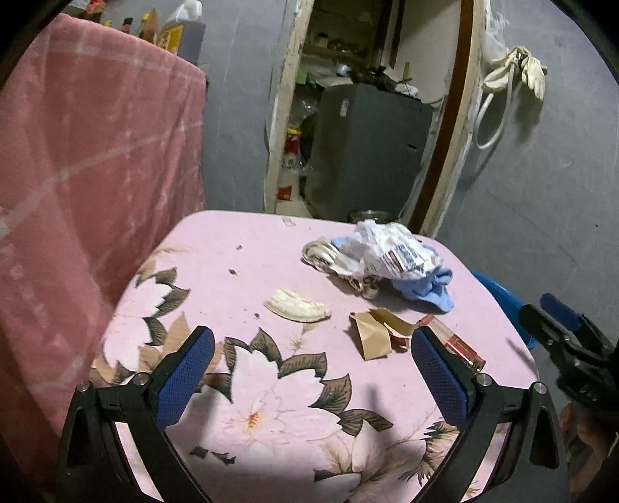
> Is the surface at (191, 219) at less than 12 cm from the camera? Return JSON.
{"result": false}
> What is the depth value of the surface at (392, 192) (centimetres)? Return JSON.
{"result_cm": 124.7}
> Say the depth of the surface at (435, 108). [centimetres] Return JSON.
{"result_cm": 100.2}
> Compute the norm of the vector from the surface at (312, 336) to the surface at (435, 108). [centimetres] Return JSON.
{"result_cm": 142.1}
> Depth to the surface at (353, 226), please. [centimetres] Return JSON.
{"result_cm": 37.4}
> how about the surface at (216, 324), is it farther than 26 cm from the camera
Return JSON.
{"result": false}
